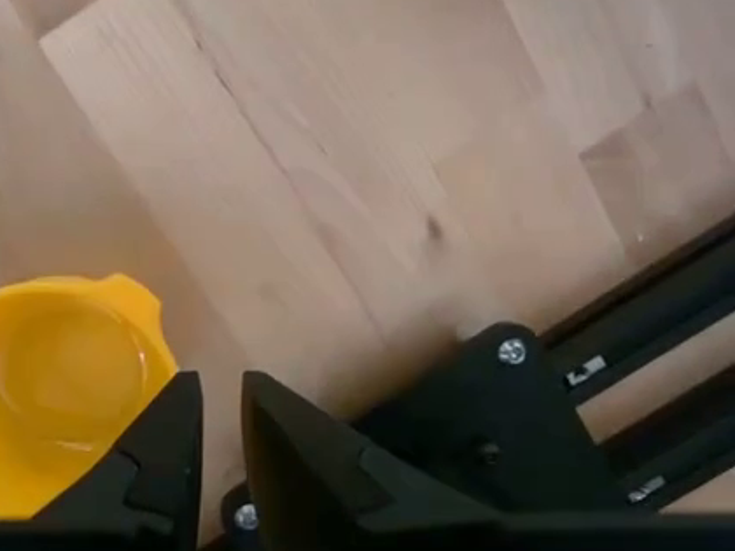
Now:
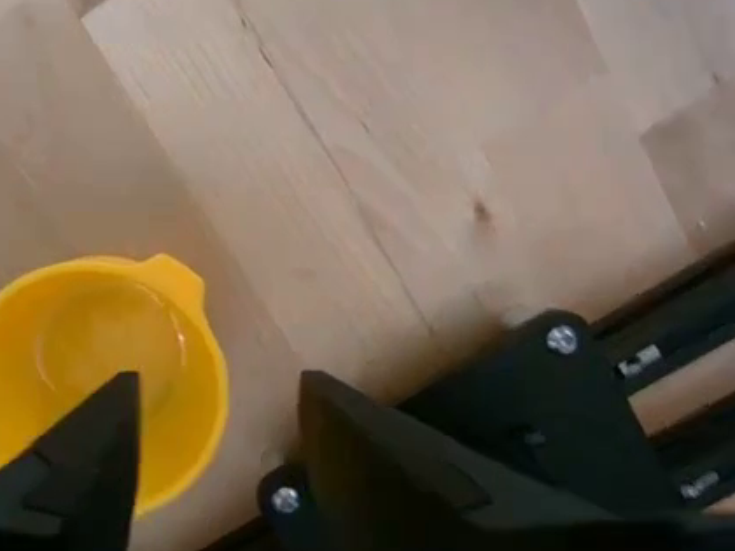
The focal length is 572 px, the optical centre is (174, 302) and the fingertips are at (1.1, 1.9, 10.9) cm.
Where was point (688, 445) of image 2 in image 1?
[635, 451]
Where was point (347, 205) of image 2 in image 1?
[305, 224]
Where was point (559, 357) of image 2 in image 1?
[509, 369]
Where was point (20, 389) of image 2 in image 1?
out of view
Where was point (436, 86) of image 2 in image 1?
[388, 107]
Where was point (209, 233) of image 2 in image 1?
[167, 252]
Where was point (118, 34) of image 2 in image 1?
[76, 58]
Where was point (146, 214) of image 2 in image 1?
[104, 234]
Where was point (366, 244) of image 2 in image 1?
[325, 262]
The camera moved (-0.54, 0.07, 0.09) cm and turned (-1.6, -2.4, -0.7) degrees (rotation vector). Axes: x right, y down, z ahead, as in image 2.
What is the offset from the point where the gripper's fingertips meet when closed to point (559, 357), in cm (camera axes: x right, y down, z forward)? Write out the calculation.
Match in image 1: (509, 369)
Lens distortion: small
With the camera's turn undone = (509, 369) rotated by (1.6, 2.4, 0.7) degrees = (540, 359)
Shift in x = 540 - 559 = -19 px
Pixels from centre = 540 - 174 = 366 px
Depth = (focal length * move right - pixels from centre * move ahead) / shift = (572 * (-0.54) - 366 * 0.09) / (-19) = (-308.88 - 32.94) / (-19) = -341.82 / (-19) = 18.0 cm
Right of the camera ~ 12.3 cm
Down from the camera ~ 1.8 cm
Offset = (right, down, depth) - fingertips = (12.3, 1.8, 18.0) - (1.1, 1.9, 10.9) = (11.2, -0.1, 7.1) cm
Between the fingers? no
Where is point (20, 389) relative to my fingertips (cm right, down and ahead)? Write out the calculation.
Match in image 1: out of view, so can't triangulate
Depth by eye ~ 19.0 cm
Right of the camera = (x - centre x) * depth / focal length = (20 - 174) * 19.0 / 572 = -5.1 cm
Down from the camera = (y - centre y) * depth / focal length = (389 - 302) * 19.0 / 572 = 2.9 cm
Offset = (right, down, depth) - fingertips = (-5.1, 2.9, 19.0) - (1.1, 1.9, 10.9) = (-6.2, 1.0, 8.1) cm
Between the fingers? no
